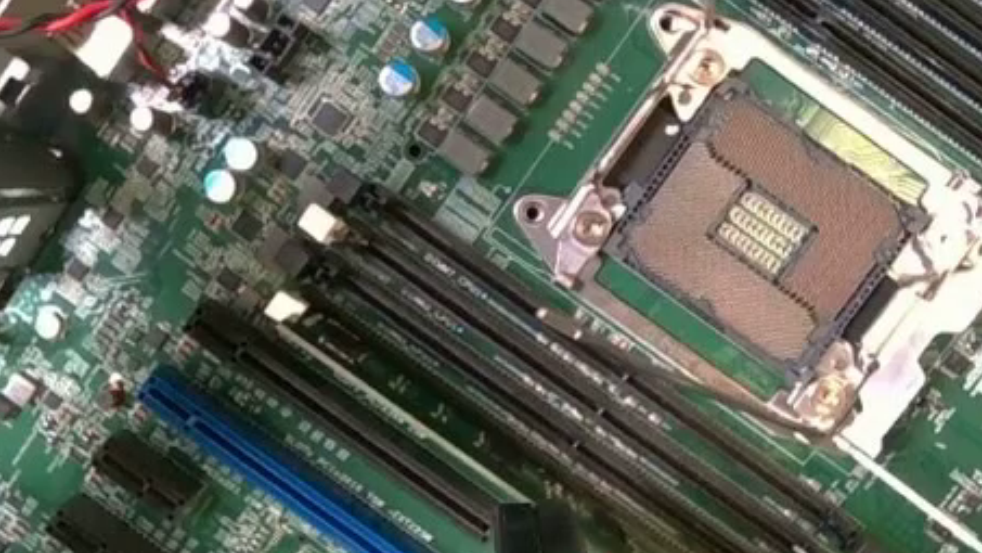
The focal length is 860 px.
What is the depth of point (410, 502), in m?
0.213
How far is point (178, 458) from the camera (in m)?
0.215
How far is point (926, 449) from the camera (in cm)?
20.7
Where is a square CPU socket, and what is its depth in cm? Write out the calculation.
Pixel: (772, 237)
Edges: (635, 139), (868, 298)
Apparent size = sqrt((868 - 635)^2 + (298 - 139)^2) = 282 px
Actual size ≈ 6.7 cm
Depth = focal length * actual size / apparent size = 860 * 6.7 / 282 = 20.4 cm
